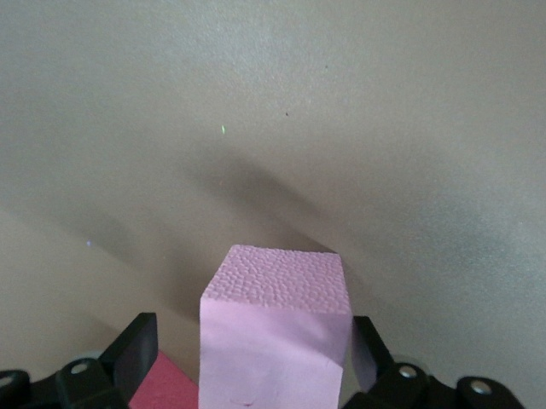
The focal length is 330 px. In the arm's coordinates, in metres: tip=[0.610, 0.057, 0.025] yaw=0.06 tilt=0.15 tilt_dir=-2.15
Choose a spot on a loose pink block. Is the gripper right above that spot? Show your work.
Loose pink block: at (277, 332)
Where the gripper would land: (254, 332)
Error right in the picture ≈ 0.014 m
Error up in the picture ≈ 0.019 m
Picture right, in the arm's axes = (cos(yaw), sin(yaw)) = (cos(0.06), sin(0.06)) = (0.998, 0.060)
Picture up, in the arm's axes = (-sin(yaw), cos(yaw)) = (-0.060, 0.998)
Move = error right × picture right + error up × picture up = 0.014 × (0.998, 0.060) + 0.019 × (-0.060, 0.998) = (0.013, 0.020) m
Goal = tip + move = (0.610, 0.057) + (0.013, 0.020) = (0.623, 0.077) m
Distance to move = √(0.013² + 0.020²) = 0.024 m
Lined up (within 0.02 m)? 0.024 ≥ 0.02, so no
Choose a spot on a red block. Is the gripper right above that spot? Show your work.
Red block: at (161, 388)
Where the gripper would land: (254, 332)
Error right in the picture ≈ -0.059 m
Error up in the picture ≈ -0.049 m
Picture right, in the arm's axes = (cos(yaw), sin(yaw)) = (cos(0.06), sin(0.06)) = (0.998, 0.060)
Picture up, in the arm's axes = (-sin(yaw), cos(yaw)) = (-0.060, 0.998)
Move = error right × picture right + error up × picture up = -0.059 × (0.998, 0.060) + (-0.049) × (-0.060, 0.998) = (-0.056, -0.052) m
Goal = tip + move = (0.610, 0.057) + (-0.056, -0.052) = (0.554, 0.005) m
Distance to move = √((-0.056)² + (-0.052)²) = 0.076 m
Lined up (within 0.02 m)? 0.076 ≥ 0.02, so no
